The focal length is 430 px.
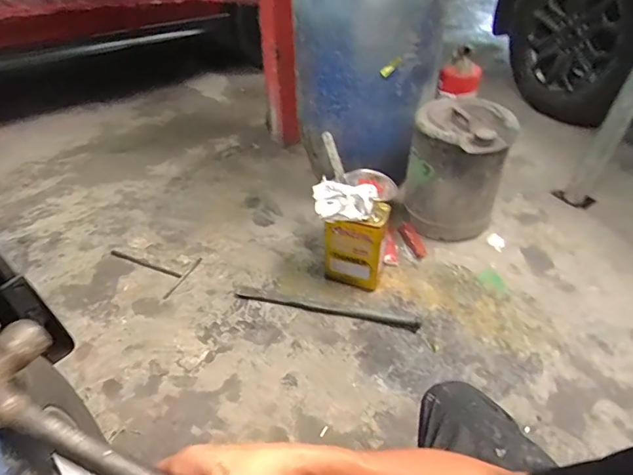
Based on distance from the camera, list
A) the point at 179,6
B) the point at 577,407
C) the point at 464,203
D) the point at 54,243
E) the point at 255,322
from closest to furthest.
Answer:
the point at 577,407 < the point at 255,322 < the point at 464,203 < the point at 54,243 < the point at 179,6

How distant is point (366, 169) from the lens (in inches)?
57.52

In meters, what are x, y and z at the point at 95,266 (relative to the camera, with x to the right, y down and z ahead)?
(-0.781, 0.103, 1.504)

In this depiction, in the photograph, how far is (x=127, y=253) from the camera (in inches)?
60.74

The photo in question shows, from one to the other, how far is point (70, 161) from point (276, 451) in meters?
2.179

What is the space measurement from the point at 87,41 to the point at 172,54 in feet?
1.454

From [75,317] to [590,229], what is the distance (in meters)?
1.651

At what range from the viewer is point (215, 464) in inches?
14.55

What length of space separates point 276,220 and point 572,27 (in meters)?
1.274

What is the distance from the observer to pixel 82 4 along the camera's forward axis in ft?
6.539

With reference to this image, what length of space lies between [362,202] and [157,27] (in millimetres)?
1784

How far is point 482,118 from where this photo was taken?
132.7cm

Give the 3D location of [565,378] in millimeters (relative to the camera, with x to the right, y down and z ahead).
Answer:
(603, 342, 1033)

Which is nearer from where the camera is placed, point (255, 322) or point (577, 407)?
point (577, 407)

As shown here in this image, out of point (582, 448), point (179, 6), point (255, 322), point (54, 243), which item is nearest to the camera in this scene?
point (582, 448)

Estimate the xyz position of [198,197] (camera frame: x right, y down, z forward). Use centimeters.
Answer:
(-49.4, -16.6, 177.8)

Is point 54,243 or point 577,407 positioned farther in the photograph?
point 54,243

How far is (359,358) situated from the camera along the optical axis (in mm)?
1154

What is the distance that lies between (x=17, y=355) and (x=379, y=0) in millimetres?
1118

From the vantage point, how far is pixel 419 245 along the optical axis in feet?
4.861

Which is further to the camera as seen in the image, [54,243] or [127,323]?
[54,243]

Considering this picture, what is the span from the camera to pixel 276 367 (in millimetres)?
1147

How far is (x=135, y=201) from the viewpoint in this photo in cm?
174.4
